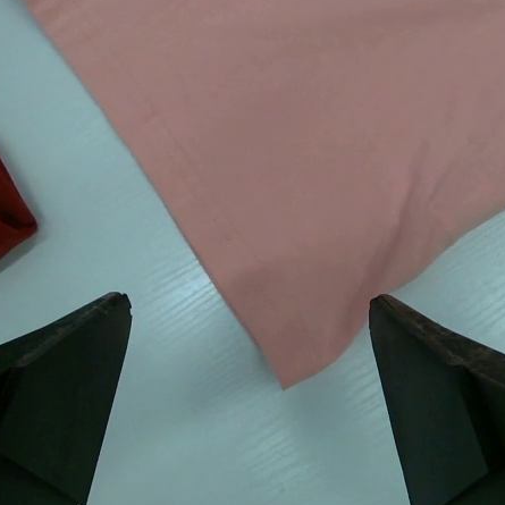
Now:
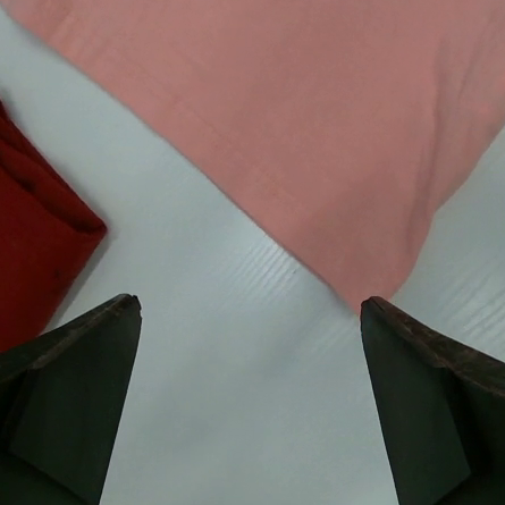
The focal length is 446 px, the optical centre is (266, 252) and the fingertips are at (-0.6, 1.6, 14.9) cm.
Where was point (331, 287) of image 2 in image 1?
[261, 350]
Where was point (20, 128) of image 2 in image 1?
out of view
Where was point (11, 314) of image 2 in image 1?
out of view
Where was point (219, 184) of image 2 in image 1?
[173, 213]
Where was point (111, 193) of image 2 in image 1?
[53, 190]
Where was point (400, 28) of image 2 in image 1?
[389, 121]
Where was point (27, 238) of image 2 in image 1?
out of view
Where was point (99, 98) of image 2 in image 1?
[70, 85]
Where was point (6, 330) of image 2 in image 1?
out of view
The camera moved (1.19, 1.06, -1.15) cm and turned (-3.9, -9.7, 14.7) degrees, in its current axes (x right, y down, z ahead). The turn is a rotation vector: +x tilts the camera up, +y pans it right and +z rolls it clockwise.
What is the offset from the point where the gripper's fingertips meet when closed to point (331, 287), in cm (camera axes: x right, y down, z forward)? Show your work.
Same point in image 1: (261, 350)
Lens distortion: small
Without the rotation = (261, 350) rotated by (3.9, 9.7, -14.7) degrees = (357, 309)
Parallax in x = 357 - 331 = 26 px
Pixels from centre = 357 - 266 = 91 px
Depth = (focal length * move right - pixels from centre * move ahead) / parallax = (446 * 1.19 - 91 * (-1.15)) / 26 = (530.74 - (-104.65)) / 26 = 635.39 / 26 = 24.4 cm
Right of the camera = (x - centre x) * depth / focal length = (331 - 266) * 24.4 / 446 = 3.6 cm
Down from the camera = (y - centre y) * depth / focal length = (287 - 252) * 24.4 / 446 = 1.9 cm
From the fingertips = (right, down, depth) - fingertips = (3.6, 1.9, 24.4) - (-0.6, 1.6, 14.9) = (4.2, 0.3, 9.5) cm
Between the fingers? no
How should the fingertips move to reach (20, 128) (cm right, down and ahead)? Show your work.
Same point in image 1: out of view, so can't triangulate
Depth by eye: about 29.7 cm
Right of the camera: about -16.6 cm
Down from the camera: about -8.4 cm
From the fingertips = (right, down, depth) - fingertips = (-16.6, -8.4, 29.7) - (-0.6, 1.6, 14.9) = (-16.0, -10.0, 14.8) cm
Between the fingers? no
